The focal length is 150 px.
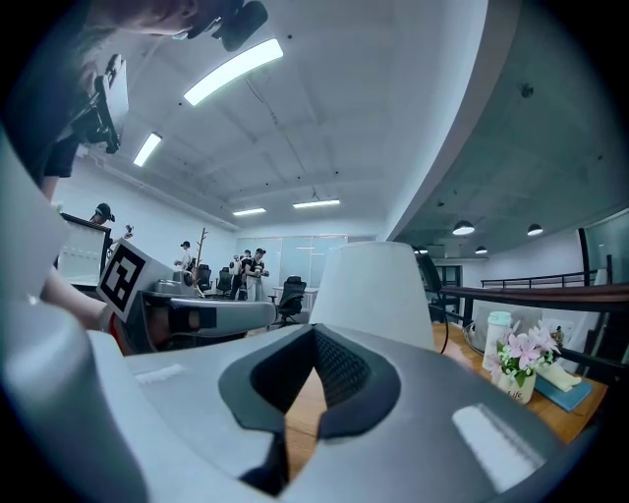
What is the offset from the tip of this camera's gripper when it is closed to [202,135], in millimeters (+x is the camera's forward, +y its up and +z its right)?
(2023, 2402, -2268)

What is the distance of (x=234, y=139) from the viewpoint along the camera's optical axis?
7.722 ft

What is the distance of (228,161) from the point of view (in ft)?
9.669

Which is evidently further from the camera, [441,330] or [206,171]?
[206,171]

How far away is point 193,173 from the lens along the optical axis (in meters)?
3.150

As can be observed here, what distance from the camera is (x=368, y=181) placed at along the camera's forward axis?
129.21 inches

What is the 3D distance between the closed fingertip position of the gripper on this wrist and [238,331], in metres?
0.069

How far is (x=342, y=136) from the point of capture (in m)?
2.277

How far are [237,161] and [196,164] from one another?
3.962ft

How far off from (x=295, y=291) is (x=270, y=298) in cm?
51.6

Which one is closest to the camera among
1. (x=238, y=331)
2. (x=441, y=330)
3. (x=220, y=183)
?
(x=238, y=331)

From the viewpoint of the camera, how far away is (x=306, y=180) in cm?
365.0

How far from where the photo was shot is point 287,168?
10.706ft

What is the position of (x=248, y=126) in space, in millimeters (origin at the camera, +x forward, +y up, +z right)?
(2106, 2268, -1219)

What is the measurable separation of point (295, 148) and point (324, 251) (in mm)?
2603

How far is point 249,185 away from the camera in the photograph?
3901mm

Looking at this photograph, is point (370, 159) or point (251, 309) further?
point (370, 159)

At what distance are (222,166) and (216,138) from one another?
89.9cm

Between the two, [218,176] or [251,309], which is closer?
[251,309]

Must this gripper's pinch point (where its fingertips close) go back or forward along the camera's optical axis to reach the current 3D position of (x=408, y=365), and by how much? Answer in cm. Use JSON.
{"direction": "back", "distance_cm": 5.7}

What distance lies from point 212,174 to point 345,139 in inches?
137.31

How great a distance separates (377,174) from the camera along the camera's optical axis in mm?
3112

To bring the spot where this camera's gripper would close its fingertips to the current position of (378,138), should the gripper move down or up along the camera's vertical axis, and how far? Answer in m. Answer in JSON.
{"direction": "up", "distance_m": 2.067}

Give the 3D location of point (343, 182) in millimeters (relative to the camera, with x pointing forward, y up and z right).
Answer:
(3400, 1667, 687)

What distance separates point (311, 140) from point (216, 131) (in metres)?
1.877

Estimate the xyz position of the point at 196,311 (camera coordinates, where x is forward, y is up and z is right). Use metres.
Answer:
(0.102, -0.052, -0.102)

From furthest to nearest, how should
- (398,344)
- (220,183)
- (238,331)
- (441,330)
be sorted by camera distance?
(220,183) > (441,330) > (238,331) > (398,344)
